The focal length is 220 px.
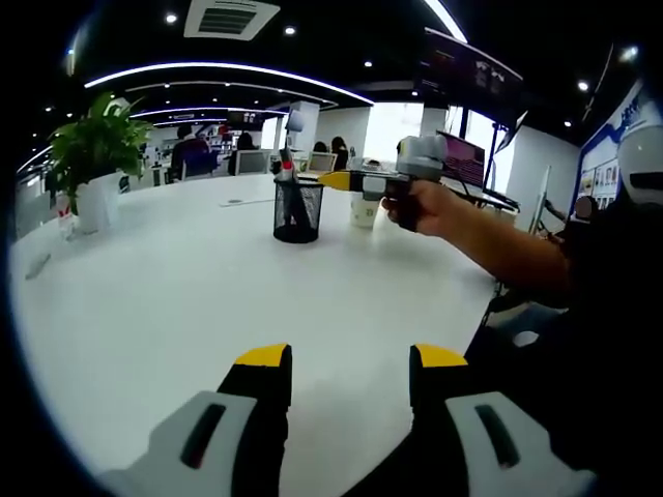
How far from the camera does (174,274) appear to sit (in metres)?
0.219

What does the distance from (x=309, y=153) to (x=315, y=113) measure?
12.263 feet

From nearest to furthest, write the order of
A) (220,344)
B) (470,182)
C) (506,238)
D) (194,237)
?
(220,344)
(506,238)
(194,237)
(470,182)

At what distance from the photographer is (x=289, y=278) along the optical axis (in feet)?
0.865

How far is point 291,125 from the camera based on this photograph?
3.207 meters

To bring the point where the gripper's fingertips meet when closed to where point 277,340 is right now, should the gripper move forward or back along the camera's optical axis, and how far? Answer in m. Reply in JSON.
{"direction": "forward", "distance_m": 0.048}

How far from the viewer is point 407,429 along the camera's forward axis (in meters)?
0.109

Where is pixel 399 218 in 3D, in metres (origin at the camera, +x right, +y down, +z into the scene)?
(0.087, -0.054, 0.345)

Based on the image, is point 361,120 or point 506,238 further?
point 361,120

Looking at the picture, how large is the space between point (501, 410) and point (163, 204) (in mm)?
757

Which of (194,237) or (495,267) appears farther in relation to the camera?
(194,237)

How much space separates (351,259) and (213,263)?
0.202 metres

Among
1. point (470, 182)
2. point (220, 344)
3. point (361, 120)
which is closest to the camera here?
point (220, 344)

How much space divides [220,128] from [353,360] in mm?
6629

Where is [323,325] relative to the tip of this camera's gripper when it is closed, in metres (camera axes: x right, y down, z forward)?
(-0.018, 0.018, 0.074)

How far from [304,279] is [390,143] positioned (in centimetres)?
555.1

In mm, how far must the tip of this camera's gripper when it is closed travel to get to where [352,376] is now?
53

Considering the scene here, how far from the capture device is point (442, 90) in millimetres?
713

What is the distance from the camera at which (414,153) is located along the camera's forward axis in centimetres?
29.0

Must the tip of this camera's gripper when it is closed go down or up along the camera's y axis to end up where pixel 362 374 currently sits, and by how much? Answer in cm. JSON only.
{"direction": "down", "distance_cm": 4.5}

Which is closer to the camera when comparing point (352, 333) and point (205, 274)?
point (352, 333)

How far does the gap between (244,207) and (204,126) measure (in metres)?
6.577

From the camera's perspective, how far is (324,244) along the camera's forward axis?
1.209 ft

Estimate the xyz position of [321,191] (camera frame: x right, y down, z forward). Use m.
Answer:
(-0.038, -0.100, 0.345)

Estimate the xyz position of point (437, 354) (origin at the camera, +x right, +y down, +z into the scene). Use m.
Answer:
(0.045, 0.050, 0.093)

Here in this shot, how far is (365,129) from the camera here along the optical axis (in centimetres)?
526.2

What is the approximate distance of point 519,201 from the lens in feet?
10.356
